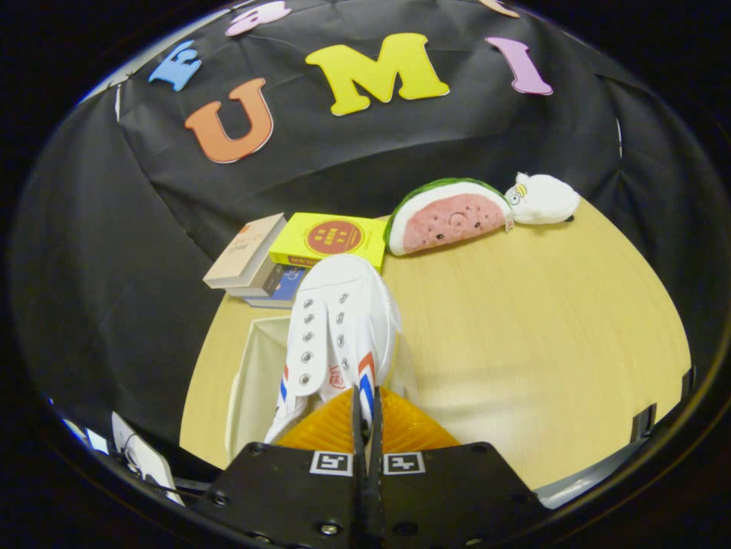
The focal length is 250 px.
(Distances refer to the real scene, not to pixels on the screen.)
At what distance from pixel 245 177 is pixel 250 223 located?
0.197 metres

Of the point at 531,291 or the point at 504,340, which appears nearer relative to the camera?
the point at 504,340

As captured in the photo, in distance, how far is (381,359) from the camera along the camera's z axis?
14.9 cm

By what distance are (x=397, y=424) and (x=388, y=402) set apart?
24mm

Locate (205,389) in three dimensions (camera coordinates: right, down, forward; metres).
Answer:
(-0.392, 0.313, 0.434)

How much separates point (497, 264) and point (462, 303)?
0.453 ft

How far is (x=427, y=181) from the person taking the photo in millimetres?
698

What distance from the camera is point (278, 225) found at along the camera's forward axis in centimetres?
65.3

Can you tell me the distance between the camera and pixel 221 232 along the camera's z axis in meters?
0.858

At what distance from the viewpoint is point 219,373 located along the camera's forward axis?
1.520 ft

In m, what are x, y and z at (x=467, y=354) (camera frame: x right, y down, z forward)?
(0.160, 0.145, 0.347)

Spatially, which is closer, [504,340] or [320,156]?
[504,340]

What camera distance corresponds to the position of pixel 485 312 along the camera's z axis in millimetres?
393

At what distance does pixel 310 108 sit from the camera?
54.9 cm

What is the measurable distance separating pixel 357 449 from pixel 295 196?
2.682 feet

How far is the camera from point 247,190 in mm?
741

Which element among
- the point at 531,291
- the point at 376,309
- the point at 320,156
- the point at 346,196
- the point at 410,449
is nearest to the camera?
the point at 410,449

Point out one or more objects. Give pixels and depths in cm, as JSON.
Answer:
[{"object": "white canvas shoe", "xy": [338, 328], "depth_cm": 16.2}, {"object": "small white plush", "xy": [544, 198], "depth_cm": 42.6}, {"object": "watermelon plush", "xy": [448, 217], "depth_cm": 48.2}, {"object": "white storage box", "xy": [254, 381], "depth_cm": 27.1}, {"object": "wooden table", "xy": [536, 335], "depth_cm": 31.9}]
